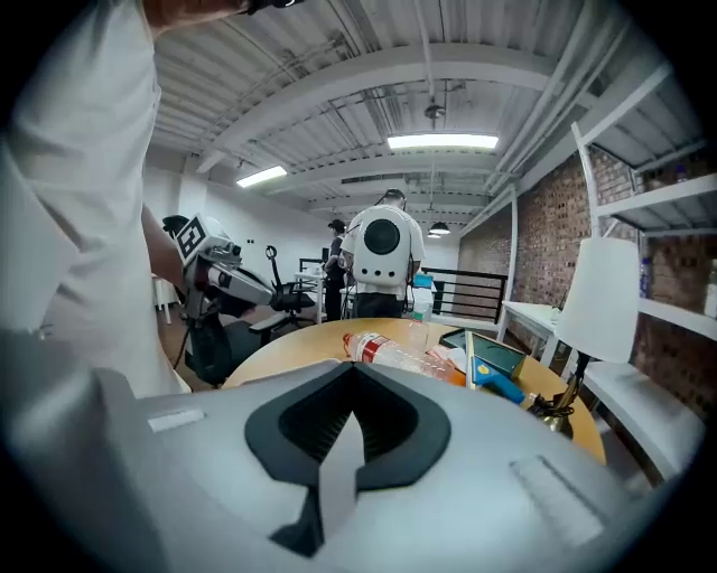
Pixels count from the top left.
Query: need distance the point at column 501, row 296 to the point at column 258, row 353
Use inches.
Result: 126.0
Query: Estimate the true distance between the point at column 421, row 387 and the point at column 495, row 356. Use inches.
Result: 19.3
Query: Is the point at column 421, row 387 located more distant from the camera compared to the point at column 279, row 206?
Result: no
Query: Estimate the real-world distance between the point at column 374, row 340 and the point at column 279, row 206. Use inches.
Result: 188.8
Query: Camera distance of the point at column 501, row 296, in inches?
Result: 88.8
